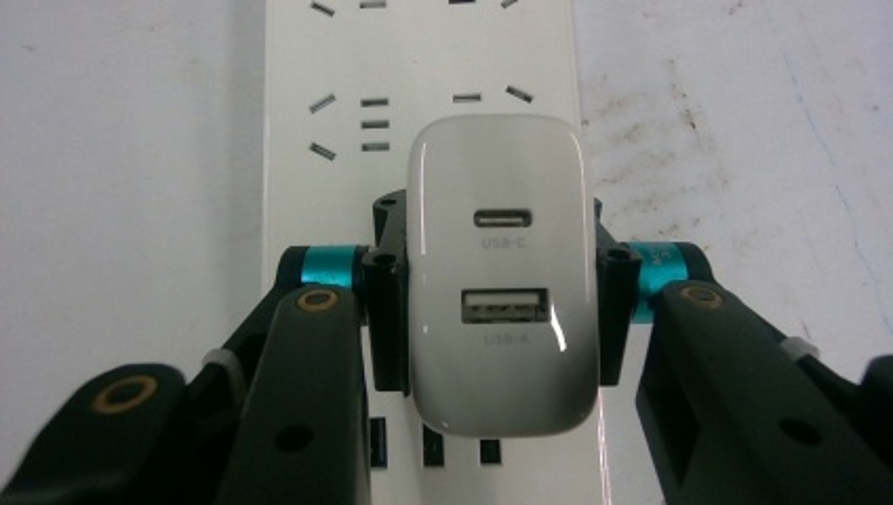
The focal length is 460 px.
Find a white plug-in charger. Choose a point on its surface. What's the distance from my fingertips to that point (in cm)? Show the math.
Where the fingertips would meet: pixel (483, 286), depth ~ 11.2 cm
White plug-in charger: pixel (500, 228), depth ~ 8.7 cm
Ahead = object depth - fingertip depth = 8.7 - 11.2 = -2.5 cm
Right of the fingertips ~ 0.1 cm
Down from the fingertips ~ -1.3 cm
Total distance = sqrt(ahead**2 + right**2 + down**2) = sqrt((-2.5)**2 + 0.1**2 + (-1.3)**2) = 2.8 cm
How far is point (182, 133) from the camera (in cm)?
15.5
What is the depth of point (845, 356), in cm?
14.4
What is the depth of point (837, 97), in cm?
15.4
